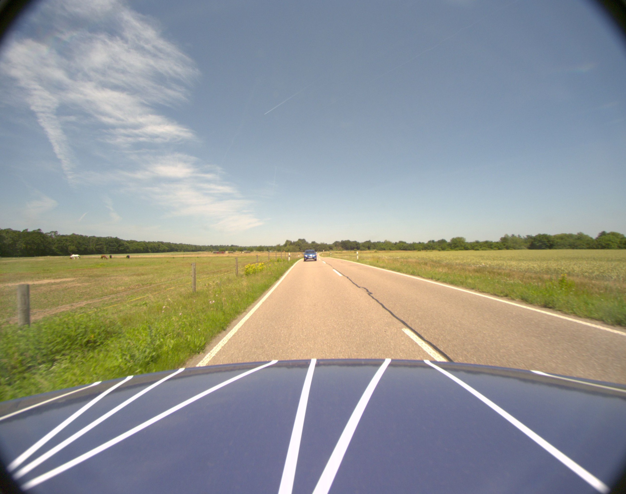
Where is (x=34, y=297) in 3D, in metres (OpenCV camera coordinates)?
(-14.69, 2.54, 11.54)

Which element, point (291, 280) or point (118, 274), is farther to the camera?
point (118, 274)

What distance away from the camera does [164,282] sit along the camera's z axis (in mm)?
15136

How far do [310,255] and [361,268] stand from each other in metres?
12.9

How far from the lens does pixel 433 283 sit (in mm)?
9191

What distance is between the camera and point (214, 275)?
17.1m

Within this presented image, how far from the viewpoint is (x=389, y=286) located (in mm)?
8882

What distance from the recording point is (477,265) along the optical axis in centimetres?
1730

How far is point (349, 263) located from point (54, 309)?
68.0ft

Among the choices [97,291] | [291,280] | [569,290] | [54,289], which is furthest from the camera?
[54,289]

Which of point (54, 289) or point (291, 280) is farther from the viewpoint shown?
point (54, 289)

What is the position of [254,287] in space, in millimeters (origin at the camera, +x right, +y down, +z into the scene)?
(-2386, 1514, 8790)

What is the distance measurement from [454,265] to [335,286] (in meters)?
13.9

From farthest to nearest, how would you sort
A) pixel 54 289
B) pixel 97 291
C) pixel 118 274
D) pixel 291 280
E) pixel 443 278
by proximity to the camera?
pixel 118 274
pixel 54 289
pixel 97 291
pixel 291 280
pixel 443 278

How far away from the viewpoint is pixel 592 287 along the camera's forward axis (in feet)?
29.7

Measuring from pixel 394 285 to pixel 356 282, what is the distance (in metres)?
1.74

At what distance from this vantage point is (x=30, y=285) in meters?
15.8

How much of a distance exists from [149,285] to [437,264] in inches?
918

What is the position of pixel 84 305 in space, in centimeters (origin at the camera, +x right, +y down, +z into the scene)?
(-1001, 242, 956)

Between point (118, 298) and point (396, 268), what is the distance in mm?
15194

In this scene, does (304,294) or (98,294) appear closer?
(304,294)

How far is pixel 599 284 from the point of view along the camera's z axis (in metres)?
9.31

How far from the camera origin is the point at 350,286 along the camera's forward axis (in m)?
9.34
